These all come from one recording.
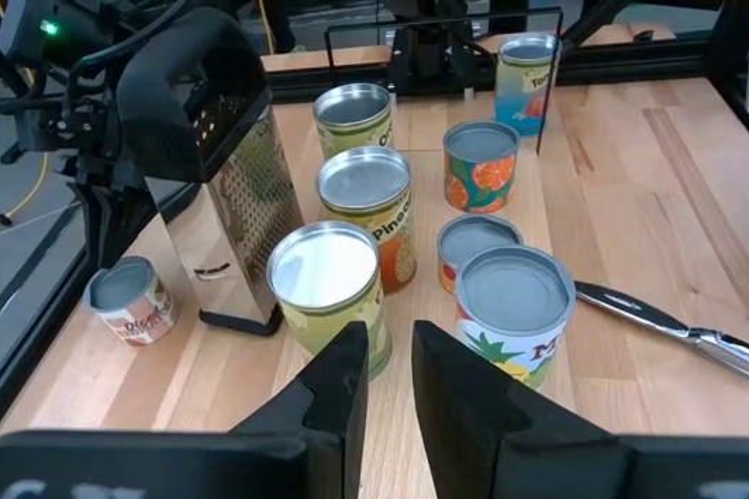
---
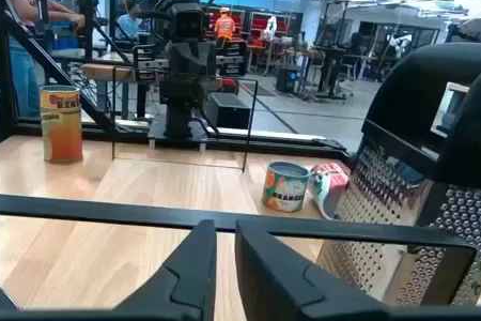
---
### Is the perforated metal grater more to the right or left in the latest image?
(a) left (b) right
(b) right

